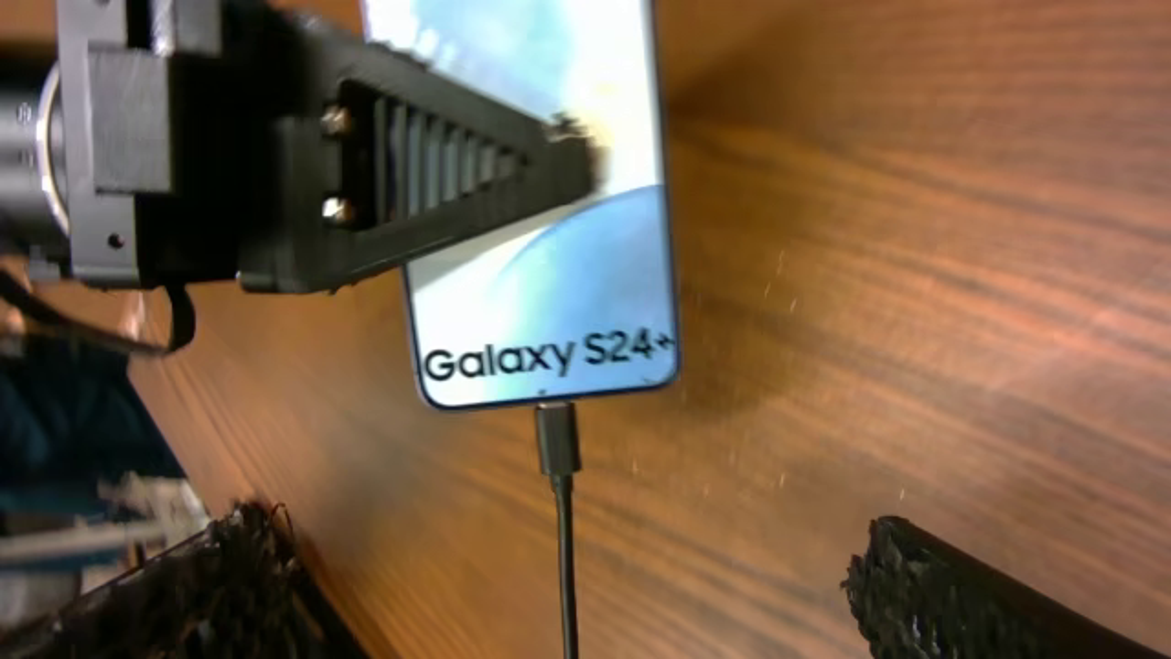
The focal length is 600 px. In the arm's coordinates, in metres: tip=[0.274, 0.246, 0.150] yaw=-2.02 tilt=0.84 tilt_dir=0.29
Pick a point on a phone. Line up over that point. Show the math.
Phone: at (542, 301)
Where the gripper would land: (835, 476)
Offset right in the image ~ -0.043 m
Offset up in the image ~ 0.052 m
Image right, in the arm's axes = (cos(yaw), sin(yaw)) = (cos(-2.02), sin(-2.02)) = (-0.434, -0.901)
Image up, in the arm's axes = (-sin(yaw), cos(yaw)) = (0.901, -0.434)
Move = offset right * image right + offset up * image up = -0.043 * (-0.434, -0.901) + 0.052 * (0.901, -0.434) = (0.066, 0.016) m
Goal = tip + move = (0.274, 0.246) + (0.066, 0.016) = (0.340, 0.262) m
Distance to move = sqrt(0.066**2 + 0.016**2) = 0.068 m
Lined up before moving (within 0.02 m)? 0.068 >= 0.02, so no
